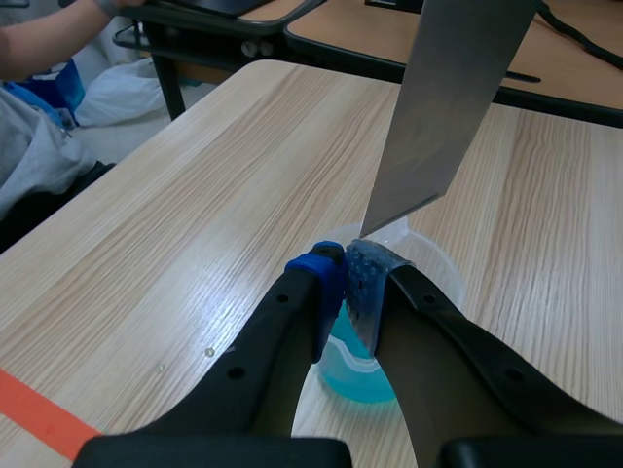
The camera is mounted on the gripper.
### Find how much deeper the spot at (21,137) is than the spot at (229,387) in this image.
20.3 in

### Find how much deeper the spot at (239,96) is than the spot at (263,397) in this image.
18.3 in

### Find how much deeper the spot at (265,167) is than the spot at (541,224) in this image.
2.5 in

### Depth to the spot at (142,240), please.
14.0 in

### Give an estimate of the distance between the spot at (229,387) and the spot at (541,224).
14.8 in

